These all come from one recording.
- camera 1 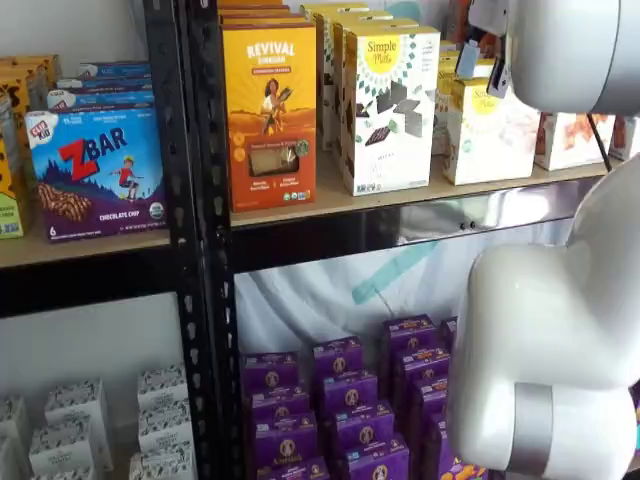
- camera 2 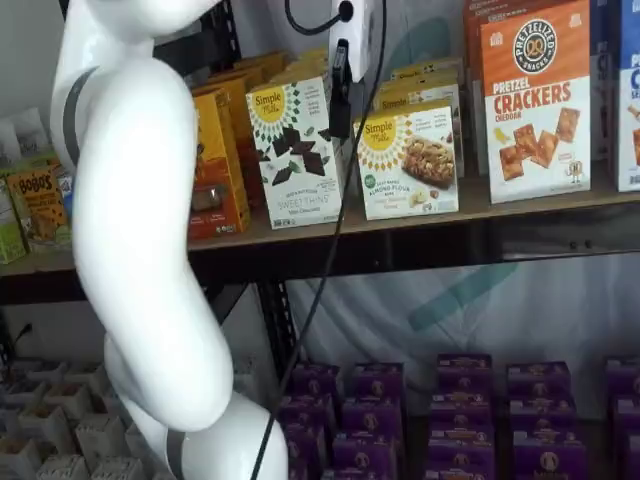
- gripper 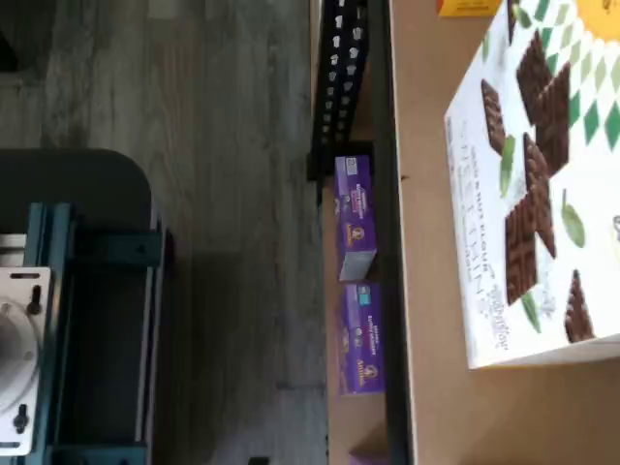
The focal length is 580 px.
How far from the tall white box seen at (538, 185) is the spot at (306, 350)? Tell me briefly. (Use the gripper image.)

Roughly 0.844 metres in a straight line.

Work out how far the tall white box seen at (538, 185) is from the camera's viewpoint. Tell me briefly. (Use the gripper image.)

Depth: 0.207 metres.

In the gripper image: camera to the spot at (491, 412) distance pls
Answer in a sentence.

I'd say 0.293 metres.

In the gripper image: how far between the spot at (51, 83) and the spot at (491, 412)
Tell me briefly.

1.115 metres

